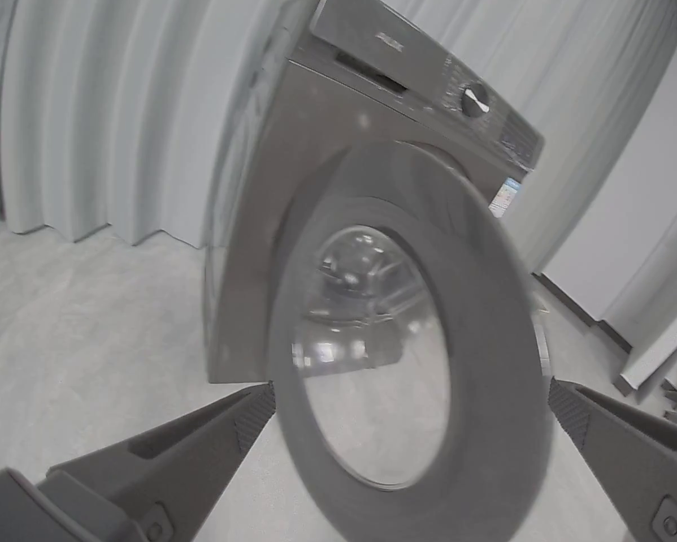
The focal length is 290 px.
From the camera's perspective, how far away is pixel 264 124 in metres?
0.364

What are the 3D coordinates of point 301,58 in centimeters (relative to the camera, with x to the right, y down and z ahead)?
(-5.8, -25.9, 31.4)

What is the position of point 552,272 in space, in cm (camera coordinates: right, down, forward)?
(196.7, 6.0, 226.1)

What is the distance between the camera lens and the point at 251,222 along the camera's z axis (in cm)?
45.2

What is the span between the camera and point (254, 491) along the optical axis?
1.807 feet

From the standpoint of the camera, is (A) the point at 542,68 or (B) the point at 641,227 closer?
(A) the point at 542,68

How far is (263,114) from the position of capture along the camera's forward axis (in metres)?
0.361

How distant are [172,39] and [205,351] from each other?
815 mm

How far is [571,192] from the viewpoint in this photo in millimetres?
1710

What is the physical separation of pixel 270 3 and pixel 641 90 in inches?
102.44

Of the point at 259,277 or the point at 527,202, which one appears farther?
the point at 527,202

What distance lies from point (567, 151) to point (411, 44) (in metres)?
1.757

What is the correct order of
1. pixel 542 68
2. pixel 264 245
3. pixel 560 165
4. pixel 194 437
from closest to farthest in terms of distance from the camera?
pixel 194 437
pixel 264 245
pixel 542 68
pixel 560 165

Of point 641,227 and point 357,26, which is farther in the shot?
point 641,227

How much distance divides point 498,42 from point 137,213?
143.6cm

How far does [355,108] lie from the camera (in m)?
0.378

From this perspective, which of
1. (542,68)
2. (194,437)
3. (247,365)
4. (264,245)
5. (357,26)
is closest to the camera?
(194,437)

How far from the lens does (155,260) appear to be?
0.945 metres

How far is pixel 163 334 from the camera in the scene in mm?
761

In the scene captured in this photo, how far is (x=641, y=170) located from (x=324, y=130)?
109.10 inches

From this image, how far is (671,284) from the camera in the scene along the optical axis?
145.2cm

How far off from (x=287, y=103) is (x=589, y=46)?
5.684 ft

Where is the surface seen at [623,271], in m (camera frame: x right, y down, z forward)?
(2.333, 0.074, 1.724)
